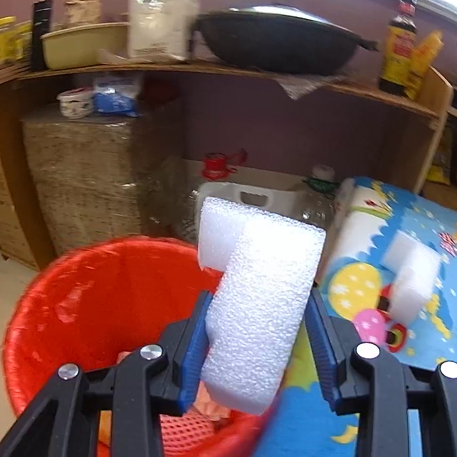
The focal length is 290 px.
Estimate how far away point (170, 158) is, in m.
0.731
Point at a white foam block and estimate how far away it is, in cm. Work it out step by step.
Pixel: (254, 312)
Edge pixels: (213, 298), (298, 326)
Apparent span = √((298 - 213)² + (326 - 298)²) = 89 px
Real span ≈ 3.3 cm
Distance = focal length × real span / apparent span = 290 × 3.3 / 89 = 10.8 cm
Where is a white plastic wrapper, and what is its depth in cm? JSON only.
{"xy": [164, 3], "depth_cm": 40.4}
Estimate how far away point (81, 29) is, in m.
0.400
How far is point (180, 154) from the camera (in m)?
0.797
